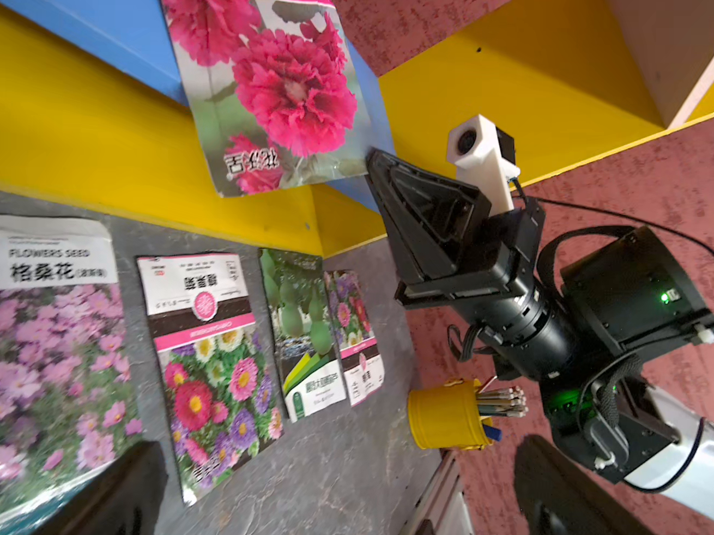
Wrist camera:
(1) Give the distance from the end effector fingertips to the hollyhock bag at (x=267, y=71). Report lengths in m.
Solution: Roughly 0.176 meters.
